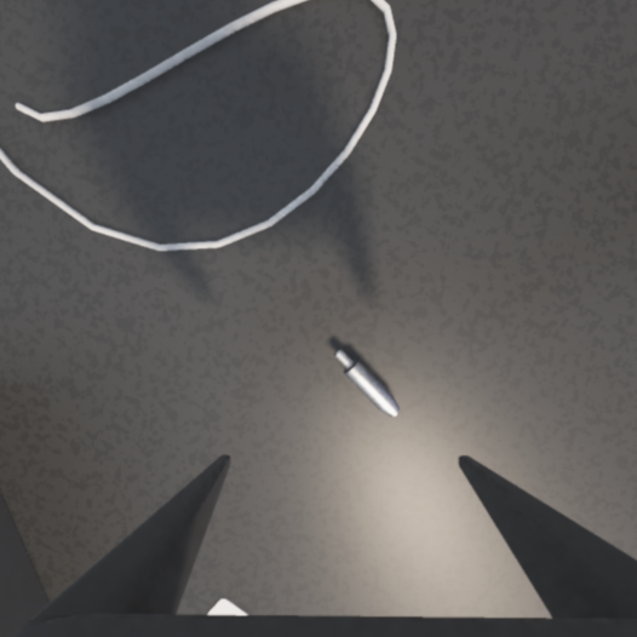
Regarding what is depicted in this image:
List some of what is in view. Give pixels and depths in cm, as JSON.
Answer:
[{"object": "plug", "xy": [368, 384], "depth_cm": 14.2}]

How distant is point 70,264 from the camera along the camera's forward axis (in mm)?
143

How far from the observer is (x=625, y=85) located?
132 mm

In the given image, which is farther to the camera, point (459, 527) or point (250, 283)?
point (459, 527)

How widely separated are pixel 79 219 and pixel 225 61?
10.9 cm

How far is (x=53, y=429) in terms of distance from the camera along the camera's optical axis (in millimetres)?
156

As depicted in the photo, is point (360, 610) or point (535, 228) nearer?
point (535, 228)

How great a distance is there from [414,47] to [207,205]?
0.416 ft

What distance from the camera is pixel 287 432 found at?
0.517 ft

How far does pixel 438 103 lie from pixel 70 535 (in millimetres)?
323

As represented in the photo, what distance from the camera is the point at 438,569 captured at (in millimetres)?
171

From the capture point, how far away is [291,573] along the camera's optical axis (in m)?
0.17

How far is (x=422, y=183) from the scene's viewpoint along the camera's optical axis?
138 millimetres

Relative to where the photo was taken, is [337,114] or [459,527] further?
[459,527]

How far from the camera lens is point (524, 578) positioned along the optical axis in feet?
0.56

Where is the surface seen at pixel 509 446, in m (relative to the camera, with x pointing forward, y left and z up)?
(0.160, -0.108, -0.072)

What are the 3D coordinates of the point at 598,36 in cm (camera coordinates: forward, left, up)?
(12.9, -13.2, 13.4)

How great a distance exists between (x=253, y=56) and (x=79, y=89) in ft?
0.29
